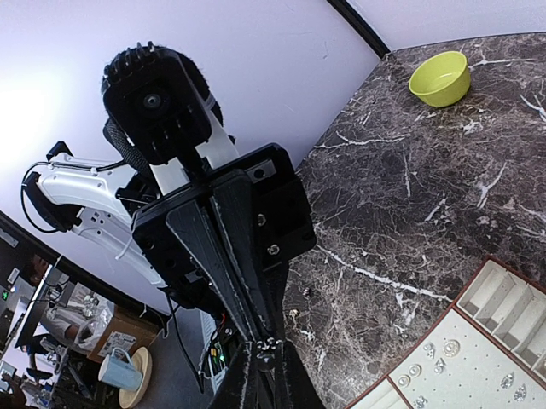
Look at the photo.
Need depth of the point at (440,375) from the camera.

19.0 cm

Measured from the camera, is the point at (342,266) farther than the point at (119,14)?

no

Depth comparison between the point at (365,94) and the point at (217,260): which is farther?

the point at (365,94)

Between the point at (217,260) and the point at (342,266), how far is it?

31.8 cm

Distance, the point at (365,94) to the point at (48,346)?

363.5 cm

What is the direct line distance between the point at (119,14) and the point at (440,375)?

84.0 cm

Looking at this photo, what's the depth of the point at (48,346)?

235.2 cm

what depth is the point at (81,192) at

30.3 cm

